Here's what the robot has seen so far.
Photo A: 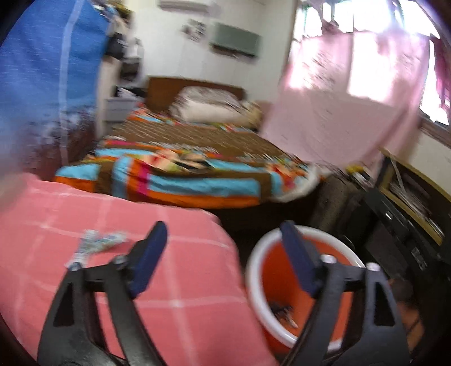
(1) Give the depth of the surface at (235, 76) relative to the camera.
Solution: 89.5 inches
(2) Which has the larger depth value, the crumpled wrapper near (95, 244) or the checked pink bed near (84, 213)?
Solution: the checked pink bed
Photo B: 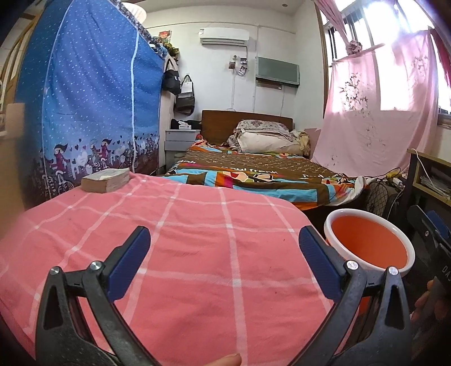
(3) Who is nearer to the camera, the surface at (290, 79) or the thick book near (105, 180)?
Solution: the thick book near (105, 180)
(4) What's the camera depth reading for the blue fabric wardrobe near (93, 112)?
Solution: 27.4 inches
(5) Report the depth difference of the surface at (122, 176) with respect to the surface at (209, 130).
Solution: -82.3 inches
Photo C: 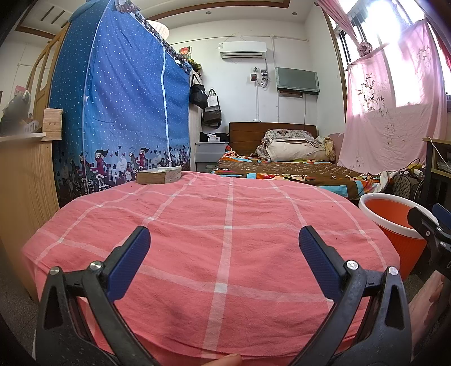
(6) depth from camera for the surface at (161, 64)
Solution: 45.3 inches
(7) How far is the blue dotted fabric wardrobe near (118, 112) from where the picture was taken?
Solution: 29.9 inches
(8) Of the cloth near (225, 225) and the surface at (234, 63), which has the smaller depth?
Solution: the cloth near (225, 225)
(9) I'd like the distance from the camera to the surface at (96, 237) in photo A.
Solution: 7.3 inches
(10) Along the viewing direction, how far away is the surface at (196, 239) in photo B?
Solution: 8.7 inches
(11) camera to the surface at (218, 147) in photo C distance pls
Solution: 93.2 inches
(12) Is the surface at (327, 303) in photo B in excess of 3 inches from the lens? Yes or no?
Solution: yes
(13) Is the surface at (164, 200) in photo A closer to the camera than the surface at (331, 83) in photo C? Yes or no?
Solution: yes
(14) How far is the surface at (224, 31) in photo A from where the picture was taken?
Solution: 71.4 inches
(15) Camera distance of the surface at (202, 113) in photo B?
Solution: 98.4 inches
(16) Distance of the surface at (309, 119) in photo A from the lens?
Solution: 48.6 inches
